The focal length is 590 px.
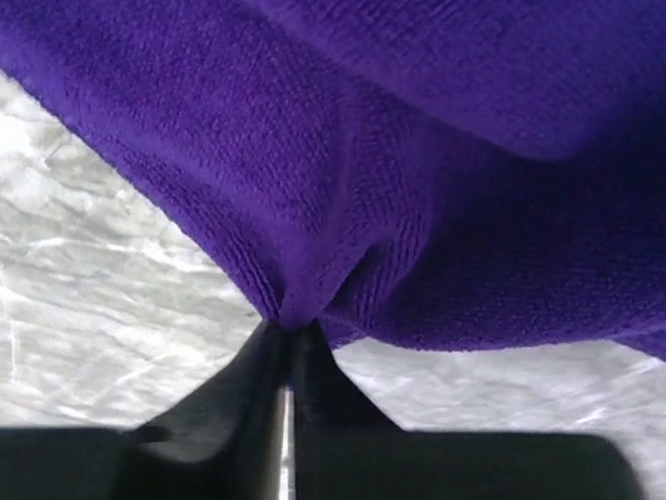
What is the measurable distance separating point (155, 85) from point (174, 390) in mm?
106

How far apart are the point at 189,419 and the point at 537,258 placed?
0.239ft

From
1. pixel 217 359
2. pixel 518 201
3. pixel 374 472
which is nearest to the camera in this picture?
pixel 374 472

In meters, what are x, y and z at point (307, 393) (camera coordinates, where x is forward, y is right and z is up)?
(0.092, -0.004, -0.023)

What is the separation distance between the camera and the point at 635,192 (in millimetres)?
107

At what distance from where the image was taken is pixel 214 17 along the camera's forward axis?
92 mm

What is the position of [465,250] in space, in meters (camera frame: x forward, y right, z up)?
(0.121, 0.027, 0.000)

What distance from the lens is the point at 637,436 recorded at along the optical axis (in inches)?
7.55

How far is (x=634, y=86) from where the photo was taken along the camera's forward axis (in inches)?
3.90

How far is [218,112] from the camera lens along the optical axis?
4.02 inches

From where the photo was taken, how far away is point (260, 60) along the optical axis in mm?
97

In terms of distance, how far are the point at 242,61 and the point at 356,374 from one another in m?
0.099

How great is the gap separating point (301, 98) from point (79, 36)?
3.8 cm

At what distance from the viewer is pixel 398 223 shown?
0.119 meters

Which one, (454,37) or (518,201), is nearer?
(454,37)

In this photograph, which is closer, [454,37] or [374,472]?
[374,472]

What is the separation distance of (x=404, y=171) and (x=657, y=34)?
46mm

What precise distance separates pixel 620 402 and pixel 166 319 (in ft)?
0.443

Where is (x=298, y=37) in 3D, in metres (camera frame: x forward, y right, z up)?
(0.093, -0.006, 0.034)

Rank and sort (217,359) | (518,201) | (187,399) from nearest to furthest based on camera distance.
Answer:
(187,399) → (518,201) → (217,359)

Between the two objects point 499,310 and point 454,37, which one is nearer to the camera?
point 454,37

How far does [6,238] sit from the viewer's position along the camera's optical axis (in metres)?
0.130

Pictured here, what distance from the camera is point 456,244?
12.1 centimetres
